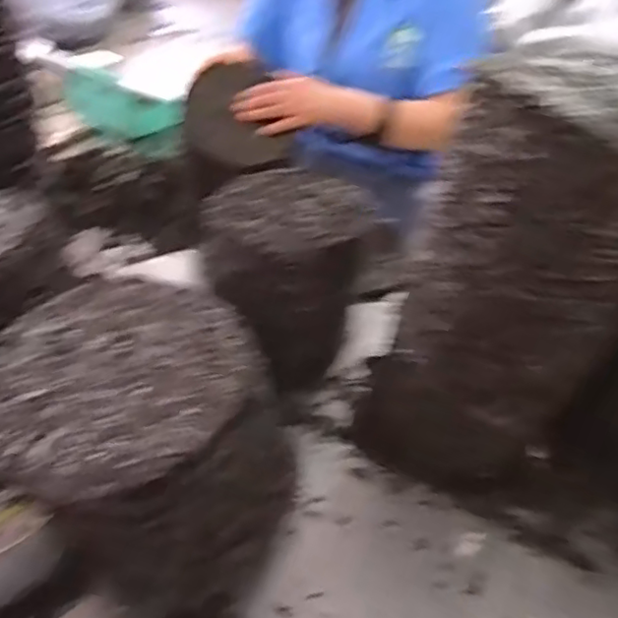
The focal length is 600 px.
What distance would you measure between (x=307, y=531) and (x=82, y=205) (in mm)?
763

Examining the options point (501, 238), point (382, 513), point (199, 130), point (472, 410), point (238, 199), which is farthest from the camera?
point (199, 130)

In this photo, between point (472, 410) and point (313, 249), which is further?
point (313, 249)

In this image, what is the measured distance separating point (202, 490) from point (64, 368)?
0.467ft

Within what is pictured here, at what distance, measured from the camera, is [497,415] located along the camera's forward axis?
0.594 meters

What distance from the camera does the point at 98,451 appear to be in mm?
406

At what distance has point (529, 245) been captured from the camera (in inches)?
18.81

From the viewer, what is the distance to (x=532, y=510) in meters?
0.674

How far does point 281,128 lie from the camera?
96.4cm

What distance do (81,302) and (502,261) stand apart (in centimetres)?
35.0

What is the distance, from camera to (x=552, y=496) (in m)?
0.683

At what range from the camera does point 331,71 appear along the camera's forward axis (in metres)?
1.111

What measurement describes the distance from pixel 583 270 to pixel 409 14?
2.317 feet

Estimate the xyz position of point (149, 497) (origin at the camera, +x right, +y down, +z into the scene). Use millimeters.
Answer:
(-109, 128, 405)

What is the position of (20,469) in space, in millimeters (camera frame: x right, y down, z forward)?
(-196, 109, 399)

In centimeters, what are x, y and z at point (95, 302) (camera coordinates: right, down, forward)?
(-18.0, -0.5, 50.2)

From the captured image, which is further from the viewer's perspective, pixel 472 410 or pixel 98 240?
pixel 98 240

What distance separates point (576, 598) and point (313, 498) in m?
0.282

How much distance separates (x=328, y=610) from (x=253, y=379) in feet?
0.917

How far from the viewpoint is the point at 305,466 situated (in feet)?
2.307

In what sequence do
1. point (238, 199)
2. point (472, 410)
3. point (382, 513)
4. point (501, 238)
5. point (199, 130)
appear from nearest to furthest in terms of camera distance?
point (501, 238)
point (472, 410)
point (382, 513)
point (238, 199)
point (199, 130)

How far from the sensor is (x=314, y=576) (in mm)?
617

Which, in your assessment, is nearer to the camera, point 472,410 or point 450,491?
point 472,410
